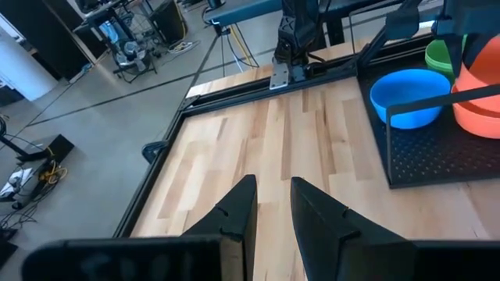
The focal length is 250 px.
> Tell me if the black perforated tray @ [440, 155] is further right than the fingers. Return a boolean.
true
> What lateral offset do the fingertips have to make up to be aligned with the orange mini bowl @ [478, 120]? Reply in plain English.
Relative to the jaws, the side-to-side position of the orange mini bowl @ [478, 120] is 317 millimetres right.
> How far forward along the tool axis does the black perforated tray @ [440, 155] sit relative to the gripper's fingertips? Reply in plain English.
Counting only the direction the gripper points, the black perforated tray @ [440, 155] is ahead of the jaw tips by 264 millimetres.
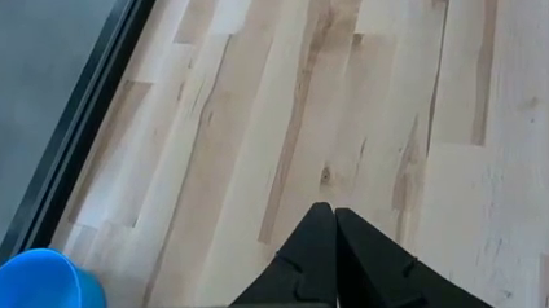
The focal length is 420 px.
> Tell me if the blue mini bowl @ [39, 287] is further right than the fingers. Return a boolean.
false
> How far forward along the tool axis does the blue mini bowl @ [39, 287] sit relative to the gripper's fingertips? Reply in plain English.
Counting only the direction the gripper points, the blue mini bowl @ [39, 287] is ahead of the jaw tips by 231 millimetres.
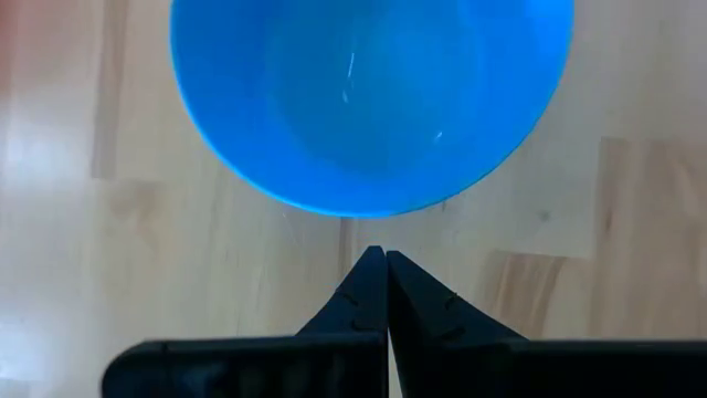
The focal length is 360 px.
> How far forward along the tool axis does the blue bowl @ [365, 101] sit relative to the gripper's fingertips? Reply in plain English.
Counting only the direction the gripper points, the blue bowl @ [365, 101] is ahead of the jaw tips by 58 millimetres.
